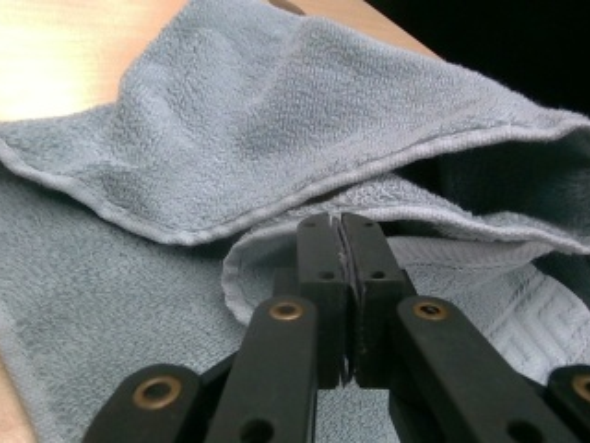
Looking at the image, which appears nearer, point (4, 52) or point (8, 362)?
point (8, 362)

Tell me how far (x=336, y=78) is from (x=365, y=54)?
0.062 ft

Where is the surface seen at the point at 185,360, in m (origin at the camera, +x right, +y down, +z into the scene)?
(-0.034, 0.043, 0.124)

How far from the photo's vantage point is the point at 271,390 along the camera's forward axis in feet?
0.18

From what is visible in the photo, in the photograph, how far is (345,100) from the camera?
0.17 meters

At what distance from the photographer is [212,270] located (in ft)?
0.54

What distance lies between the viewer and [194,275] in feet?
0.53

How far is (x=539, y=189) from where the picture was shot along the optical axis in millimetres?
169

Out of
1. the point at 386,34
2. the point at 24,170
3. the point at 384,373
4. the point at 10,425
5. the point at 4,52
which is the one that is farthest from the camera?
the point at 386,34

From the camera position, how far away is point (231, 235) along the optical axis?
0.567ft

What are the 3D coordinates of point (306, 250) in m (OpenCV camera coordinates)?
(0.003, 0.007, 0.092)

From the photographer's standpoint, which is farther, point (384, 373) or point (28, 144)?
point (28, 144)

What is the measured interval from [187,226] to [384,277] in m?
0.11

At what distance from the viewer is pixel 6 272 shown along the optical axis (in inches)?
4.83

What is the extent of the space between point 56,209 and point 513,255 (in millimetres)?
181

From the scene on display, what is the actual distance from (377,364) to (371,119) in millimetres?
115

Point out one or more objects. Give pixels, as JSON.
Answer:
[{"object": "towel", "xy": [275, 119]}]

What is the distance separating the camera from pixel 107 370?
0.362 ft
